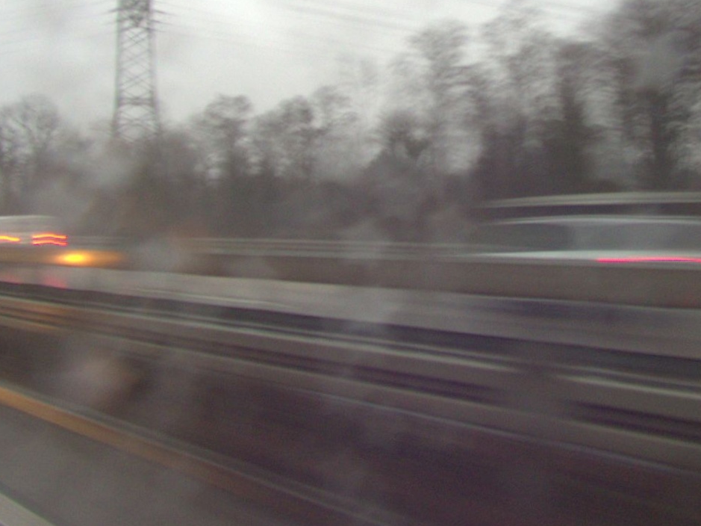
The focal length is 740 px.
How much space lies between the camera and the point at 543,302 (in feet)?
11.9

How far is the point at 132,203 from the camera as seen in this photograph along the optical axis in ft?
218

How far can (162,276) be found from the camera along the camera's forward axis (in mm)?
6140

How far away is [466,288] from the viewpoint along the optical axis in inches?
160

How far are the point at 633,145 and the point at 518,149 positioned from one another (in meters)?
14.2

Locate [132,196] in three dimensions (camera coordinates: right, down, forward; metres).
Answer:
(-18.59, -5.66, 65.45)

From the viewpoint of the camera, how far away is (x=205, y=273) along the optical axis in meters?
5.76

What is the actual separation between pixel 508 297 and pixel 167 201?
6552cm

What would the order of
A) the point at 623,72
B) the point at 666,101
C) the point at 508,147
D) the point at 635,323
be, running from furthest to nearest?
the point at 508,147
the point at 666,101
the point at 623,72
the point at 635,323

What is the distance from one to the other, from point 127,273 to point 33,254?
2122 cm

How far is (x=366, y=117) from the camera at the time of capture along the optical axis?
185ft

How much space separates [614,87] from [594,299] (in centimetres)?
3582

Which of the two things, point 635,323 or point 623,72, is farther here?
point 623,72

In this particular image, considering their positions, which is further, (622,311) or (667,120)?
(667,120)

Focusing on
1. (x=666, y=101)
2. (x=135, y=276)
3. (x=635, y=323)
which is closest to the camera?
(x=635, y=323)

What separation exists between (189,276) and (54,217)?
22517 millimetres

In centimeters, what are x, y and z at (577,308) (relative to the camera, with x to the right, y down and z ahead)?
(107, 21, 347)

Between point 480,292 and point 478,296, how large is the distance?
0.09 ft

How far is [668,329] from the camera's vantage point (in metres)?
3.22

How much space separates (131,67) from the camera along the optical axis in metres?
2.92

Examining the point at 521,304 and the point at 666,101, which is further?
the point at 666,101

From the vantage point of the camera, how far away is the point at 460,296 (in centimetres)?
429

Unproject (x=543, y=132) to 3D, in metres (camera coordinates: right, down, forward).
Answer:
(14.95, -9.79, 56.27)
